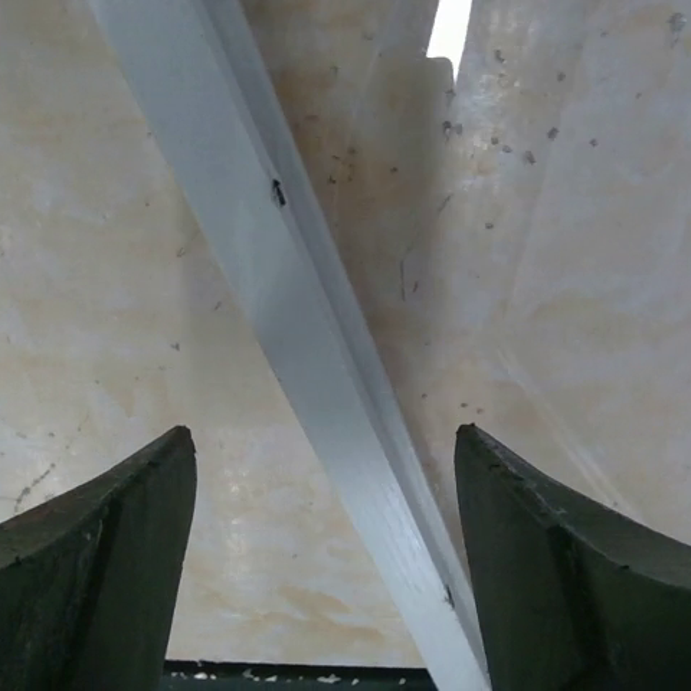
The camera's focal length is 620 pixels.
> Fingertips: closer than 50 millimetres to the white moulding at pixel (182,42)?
no
